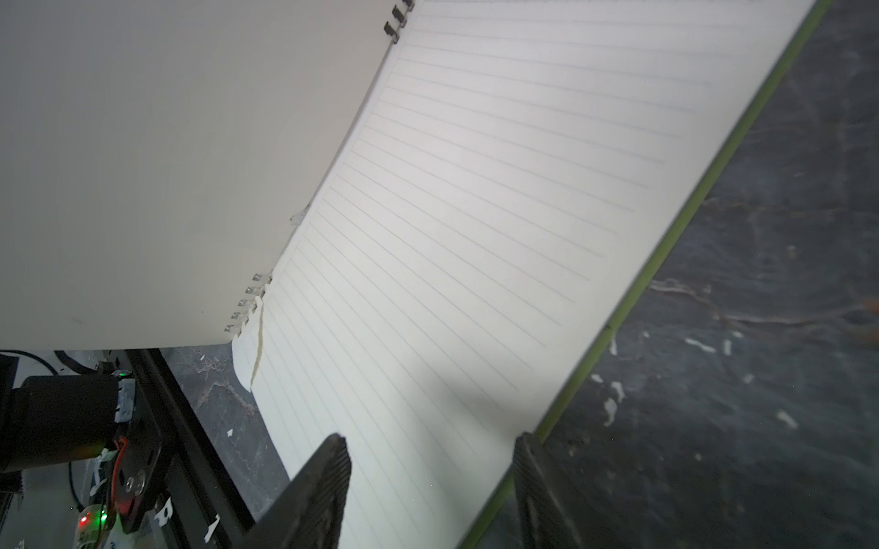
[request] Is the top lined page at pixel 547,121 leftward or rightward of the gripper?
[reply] Compared with the jaws, the top lined page at pixel 547,121 is off to the right.
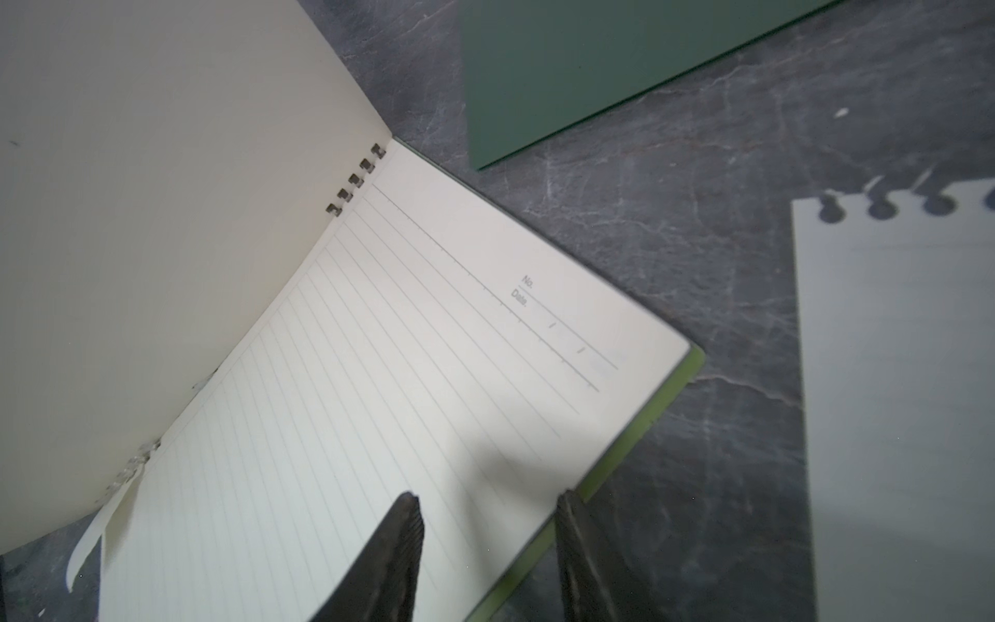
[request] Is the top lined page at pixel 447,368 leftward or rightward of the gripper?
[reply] Compared with the jaws, the top lined page at pixel 447,368 is off to the left.
